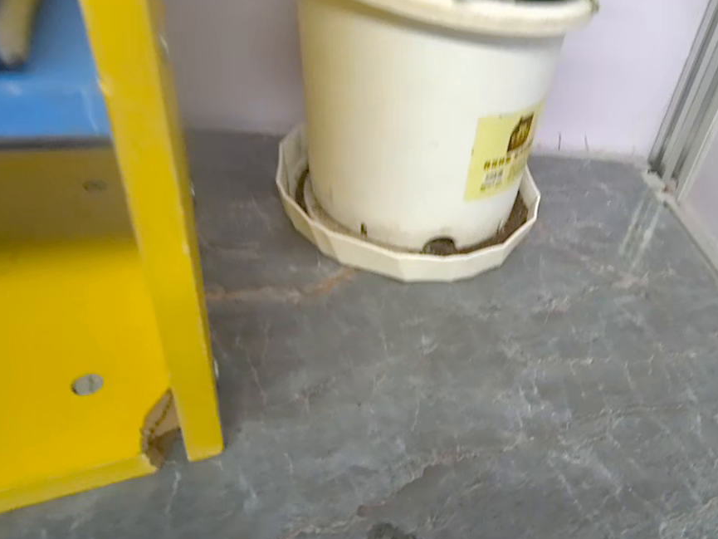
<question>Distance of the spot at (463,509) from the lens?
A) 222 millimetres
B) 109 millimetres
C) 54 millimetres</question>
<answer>A)</answer>
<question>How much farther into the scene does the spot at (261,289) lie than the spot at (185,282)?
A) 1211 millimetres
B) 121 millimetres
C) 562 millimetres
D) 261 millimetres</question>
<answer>B)</answer>
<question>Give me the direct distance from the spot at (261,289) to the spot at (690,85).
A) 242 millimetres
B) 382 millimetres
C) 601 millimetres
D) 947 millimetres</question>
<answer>B)</answer>
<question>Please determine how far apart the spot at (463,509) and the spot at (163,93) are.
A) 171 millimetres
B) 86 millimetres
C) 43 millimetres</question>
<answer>A)</answer>
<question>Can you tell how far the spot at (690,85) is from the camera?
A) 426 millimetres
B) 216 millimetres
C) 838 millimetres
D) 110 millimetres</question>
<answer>A)</answer>
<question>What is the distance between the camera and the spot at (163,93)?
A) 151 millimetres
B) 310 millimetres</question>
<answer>A)</answer>
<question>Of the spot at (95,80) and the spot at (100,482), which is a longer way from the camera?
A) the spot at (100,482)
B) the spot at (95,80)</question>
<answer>A)</answer>
